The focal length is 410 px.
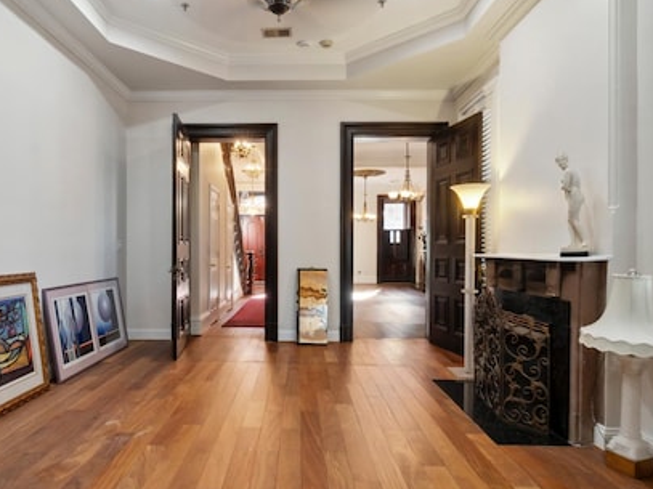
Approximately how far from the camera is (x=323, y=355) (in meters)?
4.26

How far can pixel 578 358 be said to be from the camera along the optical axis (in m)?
2.46

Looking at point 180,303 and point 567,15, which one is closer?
point 567,15

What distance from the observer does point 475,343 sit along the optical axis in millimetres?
3376

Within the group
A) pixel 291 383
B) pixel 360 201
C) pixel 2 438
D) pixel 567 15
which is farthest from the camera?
pixel 360 201

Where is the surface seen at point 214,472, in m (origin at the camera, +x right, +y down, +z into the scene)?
(-0.57, 1.13, 1.95)

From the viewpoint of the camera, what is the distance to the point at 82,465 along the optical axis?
193 centimetres

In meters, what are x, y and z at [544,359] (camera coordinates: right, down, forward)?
(1.31, 0.71, 2.63)

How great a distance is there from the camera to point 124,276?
462 cm

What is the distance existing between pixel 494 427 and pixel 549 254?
3.94 feet

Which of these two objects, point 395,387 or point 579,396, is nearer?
point 579,396

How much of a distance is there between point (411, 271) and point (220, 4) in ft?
36.9

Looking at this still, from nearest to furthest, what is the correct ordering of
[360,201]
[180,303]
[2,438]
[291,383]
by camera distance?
[2,438] < [291,383] < [180,303] < [360,201]

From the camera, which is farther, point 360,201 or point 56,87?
point 360,201

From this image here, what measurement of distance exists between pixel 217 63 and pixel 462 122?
2702 millimetres

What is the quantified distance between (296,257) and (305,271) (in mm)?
229

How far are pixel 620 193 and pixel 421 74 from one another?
274 cm

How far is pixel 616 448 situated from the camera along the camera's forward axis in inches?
87.5

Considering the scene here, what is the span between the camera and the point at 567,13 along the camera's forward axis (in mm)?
2805

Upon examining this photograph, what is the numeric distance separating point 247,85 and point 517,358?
3.84 m

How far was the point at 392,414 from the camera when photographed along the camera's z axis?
9.11 feet

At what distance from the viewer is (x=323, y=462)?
209cm

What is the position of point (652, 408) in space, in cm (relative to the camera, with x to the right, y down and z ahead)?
(167, 85, 229)
